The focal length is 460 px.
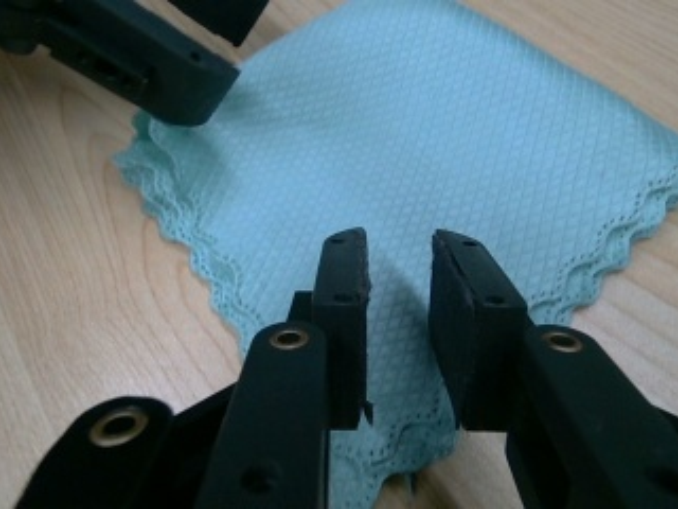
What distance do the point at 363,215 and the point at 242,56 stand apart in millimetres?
94

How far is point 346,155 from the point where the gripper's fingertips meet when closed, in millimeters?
48

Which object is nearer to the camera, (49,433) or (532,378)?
(532,378)

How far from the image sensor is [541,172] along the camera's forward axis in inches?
5.05

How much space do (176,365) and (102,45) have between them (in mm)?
79

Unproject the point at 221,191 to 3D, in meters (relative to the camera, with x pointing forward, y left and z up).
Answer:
(0.141, 0.035, 0.019)

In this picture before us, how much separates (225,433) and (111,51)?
3.96 inches

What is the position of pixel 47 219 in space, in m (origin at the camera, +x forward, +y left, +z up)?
(0.146, 0.090, 0.011)

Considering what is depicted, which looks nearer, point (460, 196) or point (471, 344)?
point (471, 344)

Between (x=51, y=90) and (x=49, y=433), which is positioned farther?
(x=51, y=90)

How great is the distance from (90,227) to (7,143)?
0.181ft

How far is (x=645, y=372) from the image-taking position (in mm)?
103

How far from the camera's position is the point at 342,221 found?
0.395 feet

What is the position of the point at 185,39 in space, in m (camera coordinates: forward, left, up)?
(0.117, 0.038, 0.054)

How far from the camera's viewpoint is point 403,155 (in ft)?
0.45

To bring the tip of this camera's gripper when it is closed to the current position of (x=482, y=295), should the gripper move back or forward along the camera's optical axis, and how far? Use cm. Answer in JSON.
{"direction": "back", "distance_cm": 4.2}

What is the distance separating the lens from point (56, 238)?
0.465 feet

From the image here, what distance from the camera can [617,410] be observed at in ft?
0.17

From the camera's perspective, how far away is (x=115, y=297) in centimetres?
12.9

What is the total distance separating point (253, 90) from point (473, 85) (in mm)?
71

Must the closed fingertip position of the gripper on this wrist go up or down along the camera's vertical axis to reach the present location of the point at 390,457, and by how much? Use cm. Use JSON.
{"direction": "down", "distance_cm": 3.2}

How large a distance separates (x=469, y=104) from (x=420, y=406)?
0.309 feet

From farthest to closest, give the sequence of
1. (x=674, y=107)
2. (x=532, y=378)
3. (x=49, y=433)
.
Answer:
(x=674, y=107) > (x=49, y=433) > (x=532, y=378)

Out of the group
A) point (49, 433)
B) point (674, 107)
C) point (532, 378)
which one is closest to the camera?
point (532, 378)

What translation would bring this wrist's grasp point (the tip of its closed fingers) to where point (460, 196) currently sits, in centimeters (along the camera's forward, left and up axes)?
(1.3, -1.9, 2.2)

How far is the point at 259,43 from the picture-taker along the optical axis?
0.579 feet

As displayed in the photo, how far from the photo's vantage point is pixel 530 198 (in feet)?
0.41
